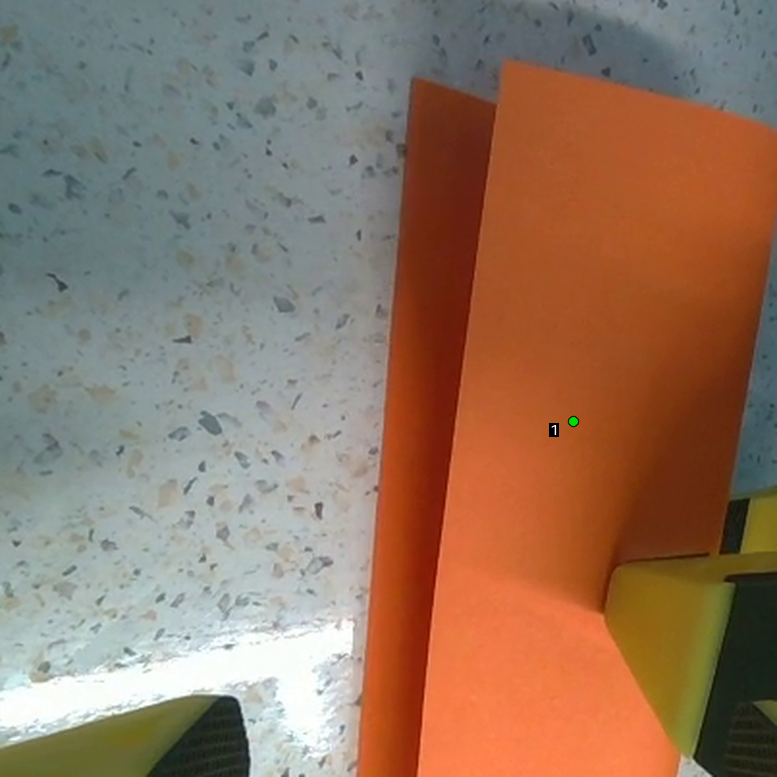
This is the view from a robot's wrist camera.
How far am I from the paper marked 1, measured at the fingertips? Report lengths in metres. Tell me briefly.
Distance from the fingertips to the paper marked 1: 0.083 m.
